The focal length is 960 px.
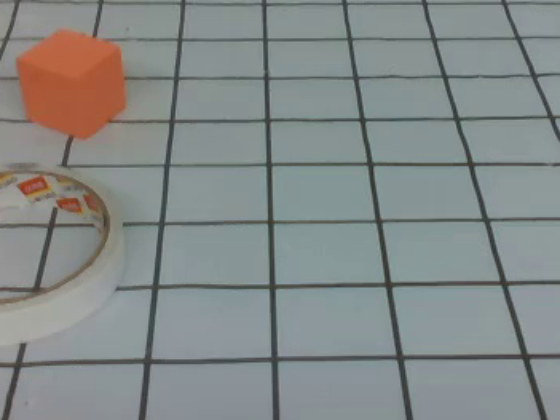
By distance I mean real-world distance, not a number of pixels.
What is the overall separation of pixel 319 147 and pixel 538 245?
120 mm

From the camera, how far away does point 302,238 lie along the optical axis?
0.418 m

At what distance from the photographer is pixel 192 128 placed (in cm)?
49.8

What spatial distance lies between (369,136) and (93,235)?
0.153 meters

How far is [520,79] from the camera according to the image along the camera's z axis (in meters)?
0.540

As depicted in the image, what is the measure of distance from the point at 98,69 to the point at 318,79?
12.5cm

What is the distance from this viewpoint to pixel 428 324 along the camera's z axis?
1.251 ft

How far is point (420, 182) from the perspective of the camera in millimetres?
461

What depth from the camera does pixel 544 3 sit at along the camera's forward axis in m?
0.606

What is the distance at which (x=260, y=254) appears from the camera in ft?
1.345

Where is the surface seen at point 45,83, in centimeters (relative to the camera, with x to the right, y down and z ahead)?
(-11.6, -6.3, 48.1)

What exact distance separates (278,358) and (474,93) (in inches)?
8.94

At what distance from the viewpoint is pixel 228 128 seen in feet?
1.640

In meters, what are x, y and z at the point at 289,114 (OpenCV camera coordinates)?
(0.005, -0.051, 0.510)

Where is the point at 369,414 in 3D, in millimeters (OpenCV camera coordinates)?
(32, 74, 348)

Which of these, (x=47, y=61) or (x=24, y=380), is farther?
(x=47, y=61)

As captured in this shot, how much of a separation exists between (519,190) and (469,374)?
131 millimetres

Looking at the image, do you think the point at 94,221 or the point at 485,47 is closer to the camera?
the point at 94,221

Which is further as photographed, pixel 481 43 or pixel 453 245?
pixel 481 43

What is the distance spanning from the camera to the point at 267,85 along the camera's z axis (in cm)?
53.2

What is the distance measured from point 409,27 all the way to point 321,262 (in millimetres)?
228
